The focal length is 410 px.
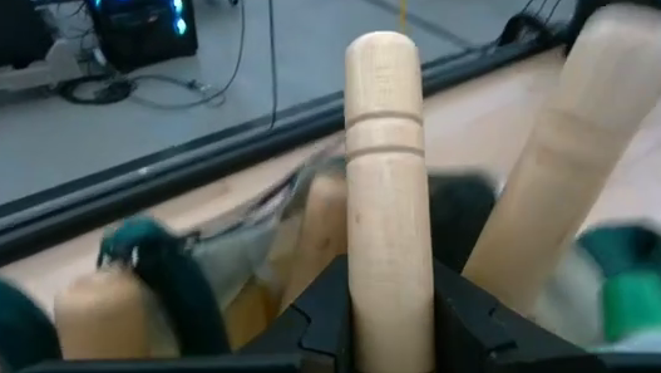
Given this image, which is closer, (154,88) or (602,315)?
(602,315)

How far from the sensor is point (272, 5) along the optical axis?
122.91 inches

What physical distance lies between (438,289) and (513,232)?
4.1 centimetres

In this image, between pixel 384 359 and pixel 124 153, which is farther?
pixel 124 153

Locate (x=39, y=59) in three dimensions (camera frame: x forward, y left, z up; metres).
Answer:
(1.907, 1.349, 0.587)

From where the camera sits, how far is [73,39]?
6.816 ft

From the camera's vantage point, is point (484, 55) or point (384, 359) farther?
point (484, 55)

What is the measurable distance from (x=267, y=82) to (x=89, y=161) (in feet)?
3.243

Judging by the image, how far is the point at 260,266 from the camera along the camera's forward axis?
13.0 cm

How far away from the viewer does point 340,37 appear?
2.805m

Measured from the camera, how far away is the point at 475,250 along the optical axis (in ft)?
0.382

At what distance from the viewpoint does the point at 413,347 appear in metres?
0.078

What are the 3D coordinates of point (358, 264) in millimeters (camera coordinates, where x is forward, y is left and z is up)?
(81, -6, -16)

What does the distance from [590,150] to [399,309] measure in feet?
0.217

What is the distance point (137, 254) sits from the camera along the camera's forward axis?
9.9 centimetres

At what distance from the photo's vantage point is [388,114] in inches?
3.34

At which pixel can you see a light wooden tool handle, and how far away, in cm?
(385, 155), 8.4 cm

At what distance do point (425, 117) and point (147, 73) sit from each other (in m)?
2.137
